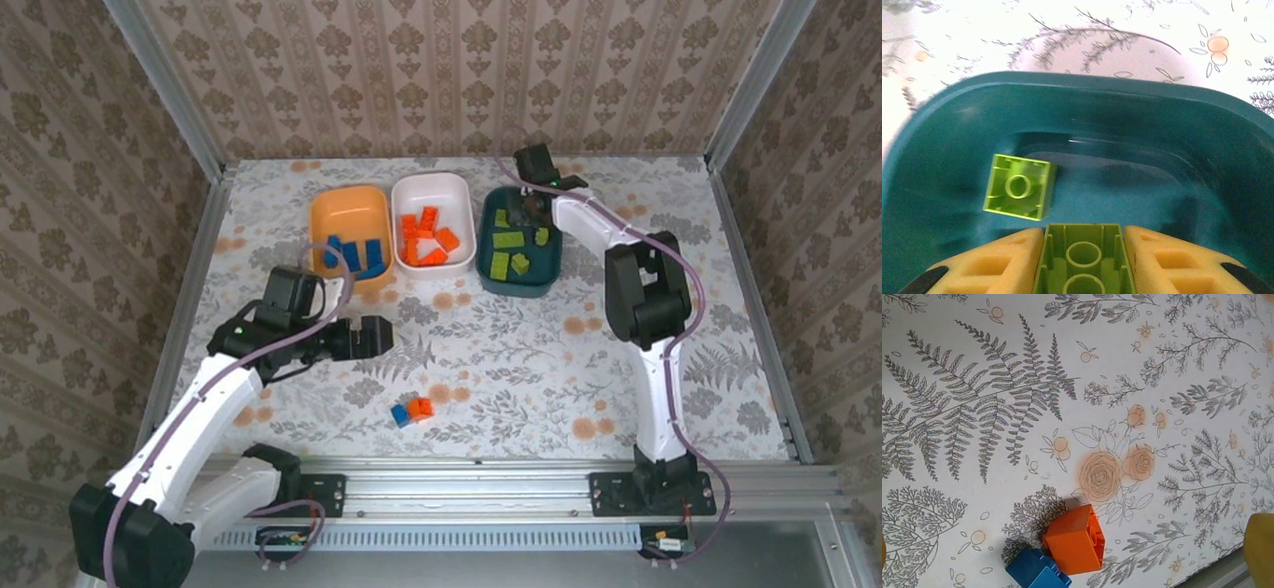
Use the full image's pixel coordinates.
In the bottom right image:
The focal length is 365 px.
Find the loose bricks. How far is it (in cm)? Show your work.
Position in the image: (1074, 541)
Edges: (1063, 513), (1087, 572)
Apparent size = √((1087 - 1063)² + (572 - 513)²) = 64 px
Actual size ≈ 4.1 cm
Depth = focal length · actual size / apparent size = 365 · 4.1 / 64 = 23.4 cm
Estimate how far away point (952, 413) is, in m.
0.22
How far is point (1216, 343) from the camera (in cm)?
34.4
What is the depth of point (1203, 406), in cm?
33.3
